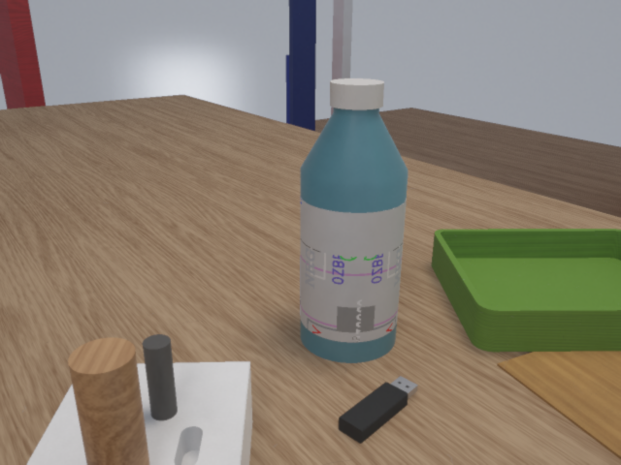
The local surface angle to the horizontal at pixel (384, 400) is 0°.
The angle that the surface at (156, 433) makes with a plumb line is 90°.
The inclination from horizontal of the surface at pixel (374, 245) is 90°.
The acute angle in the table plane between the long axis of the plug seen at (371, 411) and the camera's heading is 43°.
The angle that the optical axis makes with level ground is 22°.
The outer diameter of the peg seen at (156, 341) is 1.1 cm.
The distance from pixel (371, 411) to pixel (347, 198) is 11.2 cm.
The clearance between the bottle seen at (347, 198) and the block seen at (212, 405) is 6.9 cm.
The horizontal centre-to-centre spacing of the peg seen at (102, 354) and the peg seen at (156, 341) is 3.8 cm.
